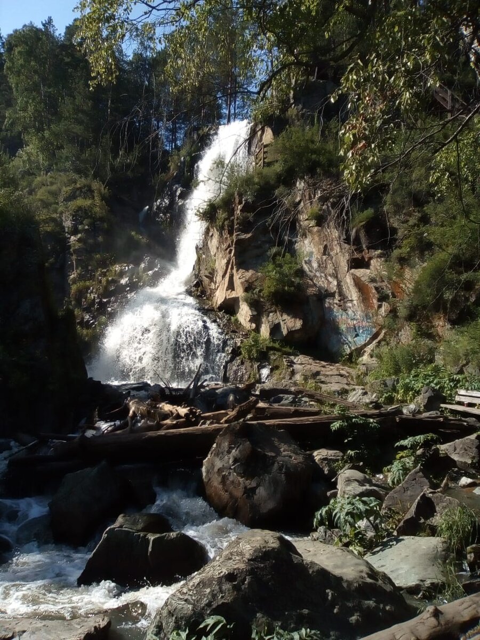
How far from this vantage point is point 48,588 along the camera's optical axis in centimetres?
581

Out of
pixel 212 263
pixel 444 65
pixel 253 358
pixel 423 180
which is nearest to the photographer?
pixel 444 65

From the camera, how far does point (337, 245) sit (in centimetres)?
1739

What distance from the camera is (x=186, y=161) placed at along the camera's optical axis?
96.3 feet

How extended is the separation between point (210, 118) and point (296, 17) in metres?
2.16

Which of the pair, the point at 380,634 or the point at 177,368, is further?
the point at 177,368

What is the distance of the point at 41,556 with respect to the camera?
6801 millimetres

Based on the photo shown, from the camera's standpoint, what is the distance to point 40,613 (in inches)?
204

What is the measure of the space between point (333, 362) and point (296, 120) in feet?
36.4

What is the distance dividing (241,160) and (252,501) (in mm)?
19266

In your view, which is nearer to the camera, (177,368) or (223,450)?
(223,450)

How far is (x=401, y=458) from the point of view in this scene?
828cm

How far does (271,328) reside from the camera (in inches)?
682

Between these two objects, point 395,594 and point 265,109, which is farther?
point 265,109

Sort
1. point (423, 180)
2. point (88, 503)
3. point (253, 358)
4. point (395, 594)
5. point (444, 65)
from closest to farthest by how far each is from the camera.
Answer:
1. point (395, 594)
2. point (444, 65)
3. point (88, 503)
4. point (423, 180)
5. point (253, 358)

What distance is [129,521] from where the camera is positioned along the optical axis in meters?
6.29

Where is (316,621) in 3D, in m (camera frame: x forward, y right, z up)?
(3.58, 0.53, -2.11)

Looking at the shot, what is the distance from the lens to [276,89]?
805 centimetres

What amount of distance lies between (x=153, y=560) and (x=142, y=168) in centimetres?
2816

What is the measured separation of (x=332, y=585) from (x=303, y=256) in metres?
15.2

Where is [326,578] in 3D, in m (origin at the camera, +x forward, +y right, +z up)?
(3.90, 0.66, -1.97)

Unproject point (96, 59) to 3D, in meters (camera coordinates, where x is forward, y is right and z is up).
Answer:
(6.79, -1.90, 3.45)

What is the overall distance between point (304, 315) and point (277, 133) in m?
9.59
